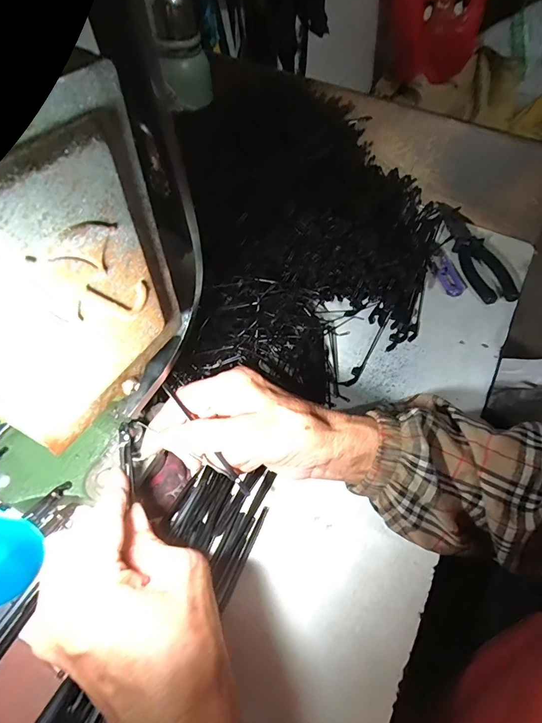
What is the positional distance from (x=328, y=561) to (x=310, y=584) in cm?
2.0

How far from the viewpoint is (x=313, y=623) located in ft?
0.840

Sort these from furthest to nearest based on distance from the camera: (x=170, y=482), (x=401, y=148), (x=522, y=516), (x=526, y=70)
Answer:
(x=526, y=70), (x=401, y=148), (x=170, y=482), (x=522, y=516)

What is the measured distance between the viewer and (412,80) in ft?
4.304

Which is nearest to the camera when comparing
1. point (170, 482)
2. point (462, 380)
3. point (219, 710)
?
point (219, 710)

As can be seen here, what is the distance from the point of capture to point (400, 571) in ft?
0.891

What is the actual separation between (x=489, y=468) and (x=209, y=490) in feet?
0.659

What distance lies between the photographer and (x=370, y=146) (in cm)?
54.1

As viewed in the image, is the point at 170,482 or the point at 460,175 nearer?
the point at 170,482

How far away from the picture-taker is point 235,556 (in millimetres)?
281

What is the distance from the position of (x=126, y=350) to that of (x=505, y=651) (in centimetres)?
36.6

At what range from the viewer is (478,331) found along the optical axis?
411 mm

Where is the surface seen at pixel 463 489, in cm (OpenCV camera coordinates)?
(13.2, 8.8, 25.6)

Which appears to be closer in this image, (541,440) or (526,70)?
(541,440)

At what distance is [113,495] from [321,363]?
0.702 ft

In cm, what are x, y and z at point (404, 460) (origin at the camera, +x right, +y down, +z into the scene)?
(8.7, 6.5, 24.7)

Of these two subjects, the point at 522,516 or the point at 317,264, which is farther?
the point at 317,264

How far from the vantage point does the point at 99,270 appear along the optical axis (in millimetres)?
147

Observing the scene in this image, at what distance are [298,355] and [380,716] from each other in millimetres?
264

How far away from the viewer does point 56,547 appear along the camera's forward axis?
0.678 feet

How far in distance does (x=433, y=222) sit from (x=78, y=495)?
0.523m

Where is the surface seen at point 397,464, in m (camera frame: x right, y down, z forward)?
(0.083, 0.068, 0.249)

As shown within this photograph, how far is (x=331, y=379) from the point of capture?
37.0cm
